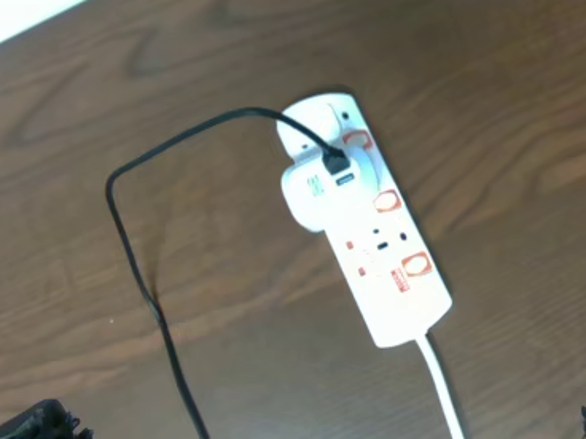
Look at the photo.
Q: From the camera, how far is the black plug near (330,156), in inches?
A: 14.6 in
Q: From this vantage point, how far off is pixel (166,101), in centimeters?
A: 48.0 cm
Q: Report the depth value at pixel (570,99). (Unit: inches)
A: 16.2 in
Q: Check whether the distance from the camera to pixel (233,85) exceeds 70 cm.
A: no
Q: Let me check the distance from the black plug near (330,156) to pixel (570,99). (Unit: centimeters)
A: 20.8 cm
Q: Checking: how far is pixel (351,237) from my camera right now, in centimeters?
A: 39.6 cm
